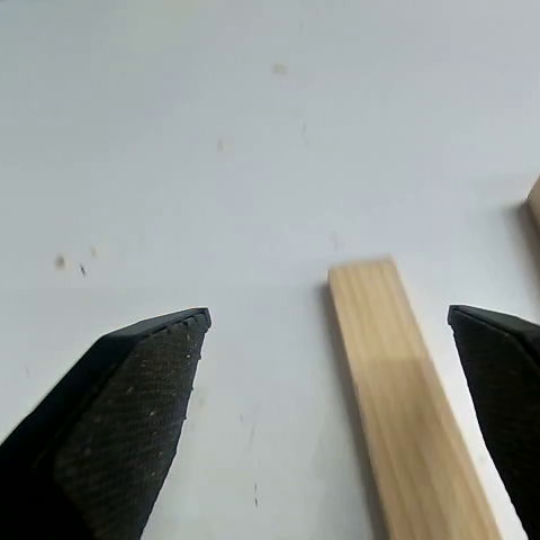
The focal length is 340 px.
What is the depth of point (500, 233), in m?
0.134
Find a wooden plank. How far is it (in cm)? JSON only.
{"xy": [428, 483], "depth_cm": 8.7}
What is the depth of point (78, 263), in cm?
13.8
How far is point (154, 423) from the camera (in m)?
0.071
